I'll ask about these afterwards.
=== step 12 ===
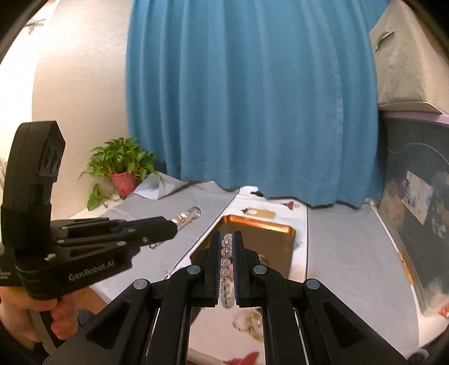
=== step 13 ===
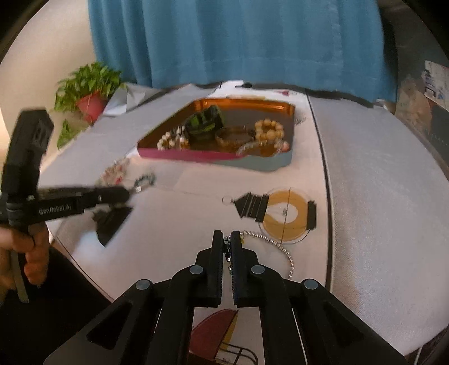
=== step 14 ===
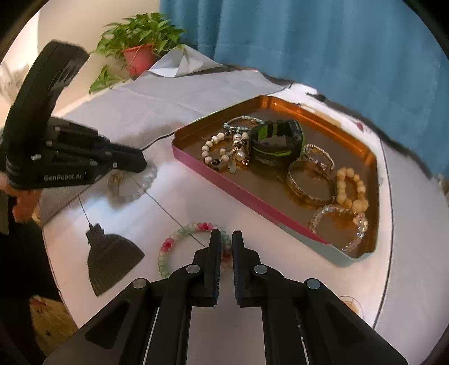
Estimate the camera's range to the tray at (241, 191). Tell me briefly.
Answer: It's about 0.144 m away.
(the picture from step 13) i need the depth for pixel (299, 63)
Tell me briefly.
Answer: The depth is 0.381 m.
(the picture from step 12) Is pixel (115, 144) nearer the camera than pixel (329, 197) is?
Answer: no
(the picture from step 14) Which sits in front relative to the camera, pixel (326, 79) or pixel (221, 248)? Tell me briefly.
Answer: Pixel (221, 248) is closer to the camera.
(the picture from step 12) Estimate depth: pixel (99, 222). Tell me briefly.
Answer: 0.141 m or so.
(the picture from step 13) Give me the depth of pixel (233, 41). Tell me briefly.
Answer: Maybe 0.448 m.
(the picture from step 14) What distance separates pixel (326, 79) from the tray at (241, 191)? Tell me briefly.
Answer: I'd say 0.466 m.
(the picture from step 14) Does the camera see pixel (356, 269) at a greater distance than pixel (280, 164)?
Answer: no
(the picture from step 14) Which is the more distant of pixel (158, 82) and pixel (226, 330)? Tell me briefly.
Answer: Pixel (158, 82) is deeper.
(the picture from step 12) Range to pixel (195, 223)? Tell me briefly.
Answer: Pixel (195, 223) sits about 0.588 m away.
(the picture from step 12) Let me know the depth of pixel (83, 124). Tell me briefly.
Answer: It's about 0.605 m away.
